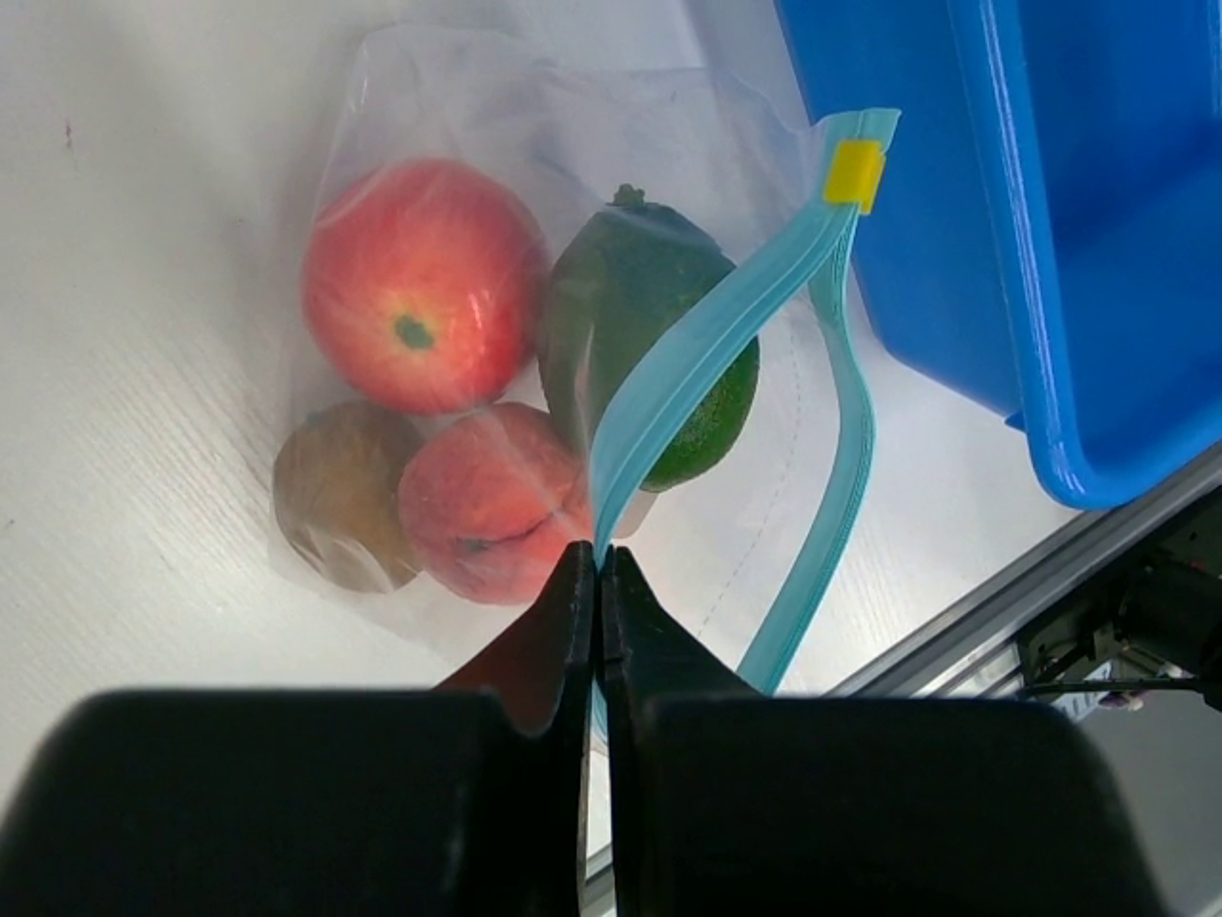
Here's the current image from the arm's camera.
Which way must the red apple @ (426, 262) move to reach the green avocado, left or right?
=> Right.
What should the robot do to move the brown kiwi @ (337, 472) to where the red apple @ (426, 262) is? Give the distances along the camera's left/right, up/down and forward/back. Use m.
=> Right: 0.044 metres, up: 0.060 metres, back: 0.050 metres.
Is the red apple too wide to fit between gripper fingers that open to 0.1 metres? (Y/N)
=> N.
